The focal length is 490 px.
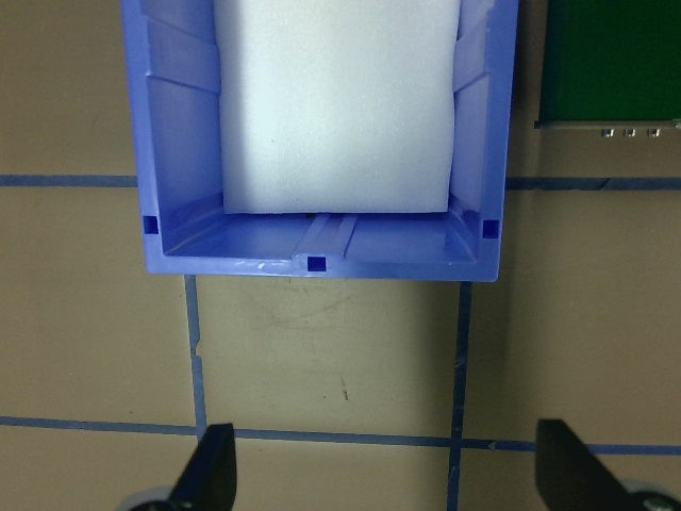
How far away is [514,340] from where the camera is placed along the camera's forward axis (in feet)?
1.29

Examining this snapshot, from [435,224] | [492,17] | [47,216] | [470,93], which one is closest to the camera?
[492,17]

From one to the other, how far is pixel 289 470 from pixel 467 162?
1.037ft

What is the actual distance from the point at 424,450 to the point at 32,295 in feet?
1.19

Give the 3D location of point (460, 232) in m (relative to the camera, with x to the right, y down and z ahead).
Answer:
(0.071, -0.014, 0.302)

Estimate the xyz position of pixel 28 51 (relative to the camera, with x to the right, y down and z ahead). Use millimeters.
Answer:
(-242, -156, 374)

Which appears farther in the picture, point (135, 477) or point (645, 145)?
point (135, 477)

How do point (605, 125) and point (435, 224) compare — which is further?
point (435, 224)

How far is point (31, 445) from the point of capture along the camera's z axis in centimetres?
46.4

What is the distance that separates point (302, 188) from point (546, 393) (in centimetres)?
25.7

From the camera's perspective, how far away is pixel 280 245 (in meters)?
0.29

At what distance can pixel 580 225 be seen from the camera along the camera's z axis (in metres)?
0.37

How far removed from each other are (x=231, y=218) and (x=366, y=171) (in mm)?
103

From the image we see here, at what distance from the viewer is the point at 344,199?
0.35 meters

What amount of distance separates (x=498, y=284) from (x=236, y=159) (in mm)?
219

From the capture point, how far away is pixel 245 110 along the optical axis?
0.34 metres

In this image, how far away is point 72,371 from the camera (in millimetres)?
439

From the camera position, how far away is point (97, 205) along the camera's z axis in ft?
1.31

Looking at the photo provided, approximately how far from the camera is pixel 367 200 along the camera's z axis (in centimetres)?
34.8

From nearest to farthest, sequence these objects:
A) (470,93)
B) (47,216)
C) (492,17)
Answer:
(492,17) < (470,93) < (47,216)

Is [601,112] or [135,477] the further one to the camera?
[135,477]

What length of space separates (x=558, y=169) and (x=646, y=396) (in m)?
0.20

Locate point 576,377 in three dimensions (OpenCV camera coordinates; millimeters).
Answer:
(186, 98, 397)
